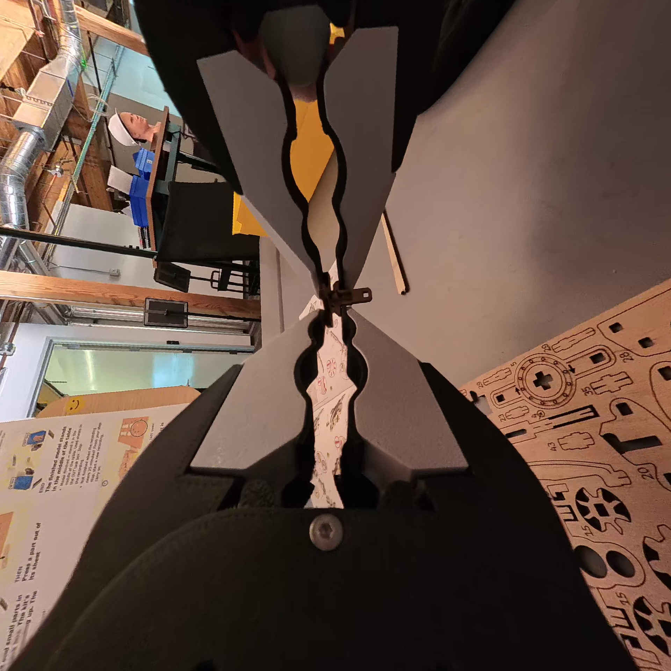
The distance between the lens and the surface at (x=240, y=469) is 64 mm.
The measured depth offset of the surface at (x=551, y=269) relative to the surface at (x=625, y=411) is 28 mm.
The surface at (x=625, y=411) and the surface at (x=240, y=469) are 136 mm apart.
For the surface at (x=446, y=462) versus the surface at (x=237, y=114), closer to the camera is the surface at (x=446, y=462).
